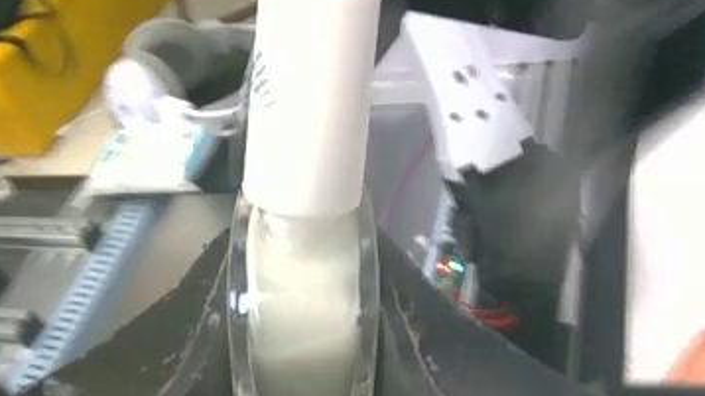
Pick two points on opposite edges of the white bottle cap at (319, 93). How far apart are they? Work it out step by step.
Actual size: about 1.7 cm
Edges: (251, 87), (369, 98)
Size in pixels = sqrt((369 - 251)^2 + (98 - 87)^2) = 119 px
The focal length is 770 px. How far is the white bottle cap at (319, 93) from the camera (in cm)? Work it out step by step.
Depth = focal length * actual size / size in pixels = 770 * 1.7 / 119 = 11.0 cm
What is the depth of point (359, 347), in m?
0.114
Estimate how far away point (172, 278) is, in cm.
76.7
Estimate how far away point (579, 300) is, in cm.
61.4
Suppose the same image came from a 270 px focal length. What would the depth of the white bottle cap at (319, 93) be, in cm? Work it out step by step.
Depth = focal length * actual size / size in pixels = 270 * 1.7 / 119 = 3.9 cm
